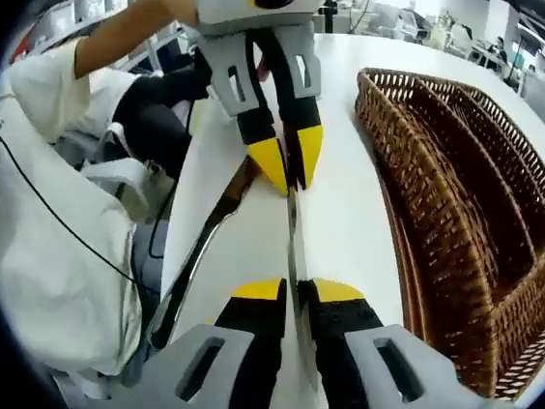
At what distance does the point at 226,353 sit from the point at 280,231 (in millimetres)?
100

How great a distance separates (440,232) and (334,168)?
103 mm

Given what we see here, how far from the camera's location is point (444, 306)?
3.27 inches

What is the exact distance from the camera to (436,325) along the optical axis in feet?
0.277

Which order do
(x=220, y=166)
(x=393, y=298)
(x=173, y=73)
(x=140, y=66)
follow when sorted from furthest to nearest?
1. (x=140, y=66)
2. (x=173, y=73)
3. (x=220, y=166)
4. (x=393, y=298)

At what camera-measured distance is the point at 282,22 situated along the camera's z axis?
95 millimetres

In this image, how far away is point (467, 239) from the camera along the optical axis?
70 millimetres

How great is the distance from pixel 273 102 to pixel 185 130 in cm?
49.3

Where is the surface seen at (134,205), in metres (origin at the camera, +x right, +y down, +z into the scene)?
(-0.919, 0.022, 1.138)

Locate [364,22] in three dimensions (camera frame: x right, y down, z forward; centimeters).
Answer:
(108.5, -226.6, 158.9)

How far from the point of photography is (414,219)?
0.124 meters

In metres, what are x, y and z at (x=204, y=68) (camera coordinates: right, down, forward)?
(-0.049, -0.090, 0.110)

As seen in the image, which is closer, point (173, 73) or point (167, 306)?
point (167, 306)

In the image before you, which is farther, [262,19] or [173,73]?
[173,73]

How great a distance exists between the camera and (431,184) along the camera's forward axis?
3.94 inches

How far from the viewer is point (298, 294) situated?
0.121m

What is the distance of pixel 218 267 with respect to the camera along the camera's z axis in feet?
0.451

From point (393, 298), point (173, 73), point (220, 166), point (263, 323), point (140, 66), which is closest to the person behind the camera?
point (263, 323)

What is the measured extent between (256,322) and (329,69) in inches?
14.61

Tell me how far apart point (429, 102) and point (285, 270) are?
23.1 centimetres

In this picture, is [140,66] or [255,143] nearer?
[255,143]

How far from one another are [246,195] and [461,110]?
12.00 inches

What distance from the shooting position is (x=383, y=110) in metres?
0.144
